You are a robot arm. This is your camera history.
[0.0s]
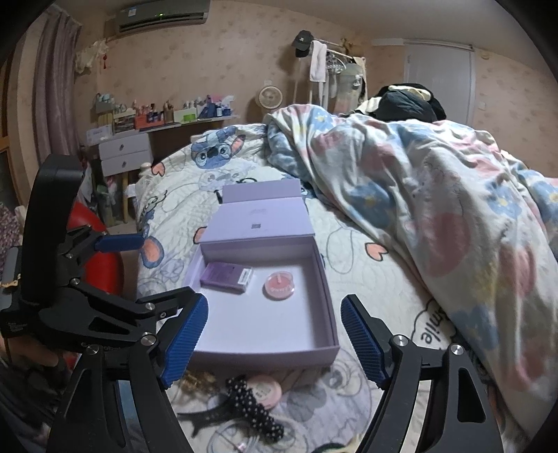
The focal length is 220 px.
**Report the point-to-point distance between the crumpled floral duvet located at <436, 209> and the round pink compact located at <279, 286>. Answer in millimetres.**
331

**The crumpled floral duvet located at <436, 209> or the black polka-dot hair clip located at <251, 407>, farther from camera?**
crumpled floral duvet

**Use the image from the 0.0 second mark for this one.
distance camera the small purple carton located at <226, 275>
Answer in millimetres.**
378

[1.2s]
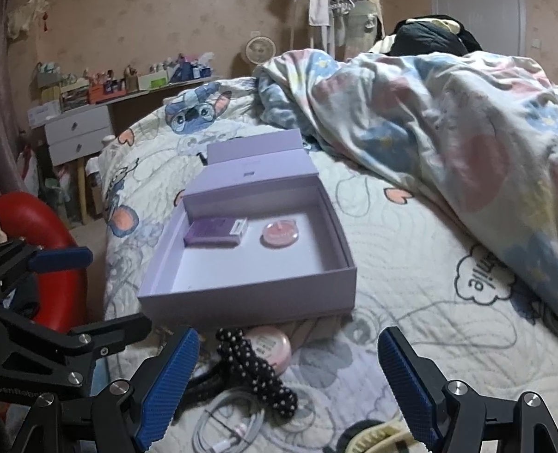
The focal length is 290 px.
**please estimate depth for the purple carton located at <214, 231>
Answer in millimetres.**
410

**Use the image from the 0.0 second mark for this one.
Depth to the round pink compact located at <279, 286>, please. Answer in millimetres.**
358

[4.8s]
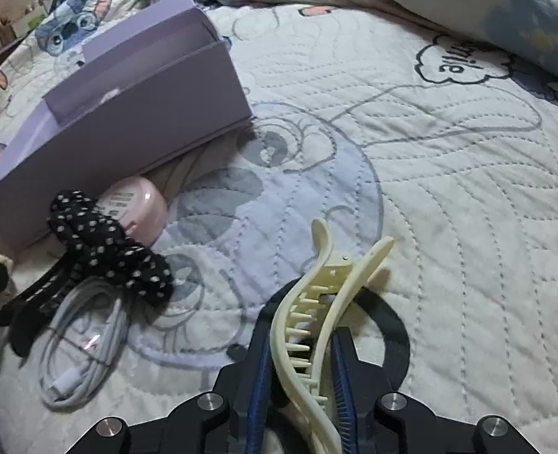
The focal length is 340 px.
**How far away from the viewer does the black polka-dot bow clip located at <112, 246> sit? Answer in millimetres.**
149

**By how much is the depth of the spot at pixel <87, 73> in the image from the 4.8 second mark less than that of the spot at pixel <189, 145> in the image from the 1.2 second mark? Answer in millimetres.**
430

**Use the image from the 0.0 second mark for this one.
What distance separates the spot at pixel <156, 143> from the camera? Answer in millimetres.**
1449

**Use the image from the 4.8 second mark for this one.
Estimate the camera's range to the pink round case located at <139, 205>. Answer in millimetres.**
181

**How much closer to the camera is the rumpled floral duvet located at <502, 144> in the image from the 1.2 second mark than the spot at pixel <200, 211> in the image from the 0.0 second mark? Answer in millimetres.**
270

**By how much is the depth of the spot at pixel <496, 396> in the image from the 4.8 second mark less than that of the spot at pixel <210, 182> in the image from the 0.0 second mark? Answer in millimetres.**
599

